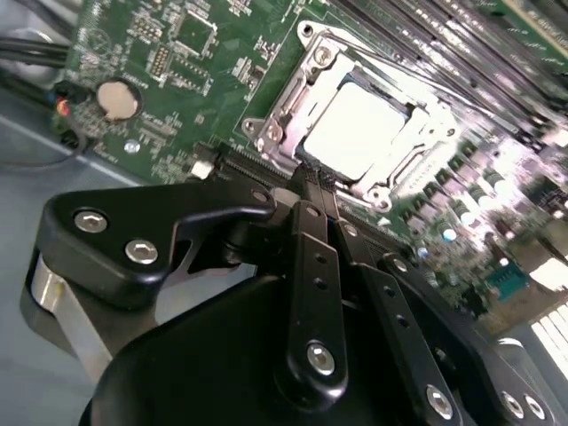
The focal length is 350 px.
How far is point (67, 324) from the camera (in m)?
0.072
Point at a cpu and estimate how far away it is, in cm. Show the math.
Position in the image: (355, 133)
Opposite edges: (331, 168), (379, 97)
Size in the image = sqrt((379 - 331)**2 + (168 - 97)**2) = 86 px
True size ~ 4.4 cm
Depth = focal length * true size / size in the image = 350 * 4.4 / 86 = 17.9 cm
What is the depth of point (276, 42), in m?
0.170
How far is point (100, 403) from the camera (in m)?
0.050
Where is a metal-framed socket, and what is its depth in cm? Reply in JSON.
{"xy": [293, 84], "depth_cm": 17.6}
